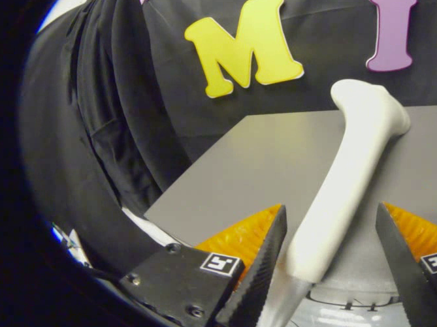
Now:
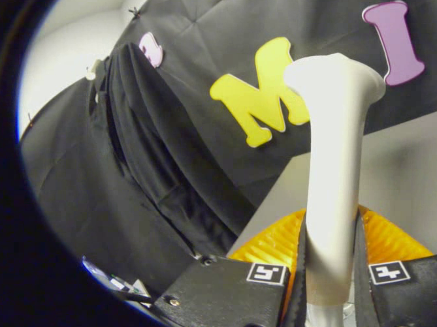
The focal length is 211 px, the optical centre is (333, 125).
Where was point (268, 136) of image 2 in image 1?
[229, 89]
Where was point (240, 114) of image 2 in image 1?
[207, 60]
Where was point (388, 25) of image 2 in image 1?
[391, 11]
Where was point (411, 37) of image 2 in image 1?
[409, 30]
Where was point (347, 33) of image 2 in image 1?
[345, 6]
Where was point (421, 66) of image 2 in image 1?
[409, 60]
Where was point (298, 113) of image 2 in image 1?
[267, 71]
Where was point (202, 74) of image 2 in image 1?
[184, 13]
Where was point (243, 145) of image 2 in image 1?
[200, 93]
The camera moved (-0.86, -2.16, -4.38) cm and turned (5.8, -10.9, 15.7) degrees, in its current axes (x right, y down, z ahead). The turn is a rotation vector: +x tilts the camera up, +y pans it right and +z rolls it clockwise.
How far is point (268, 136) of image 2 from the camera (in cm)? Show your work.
In image 1: (229, 89)
Lens distortion: too large to triangulate
Estimated depth ≈ 72.1 cm
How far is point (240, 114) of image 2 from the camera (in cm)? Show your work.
In image 1: (207, 60)
Lens distortion: too large to triangulate
Estimated depth ≈ 70.1 cm
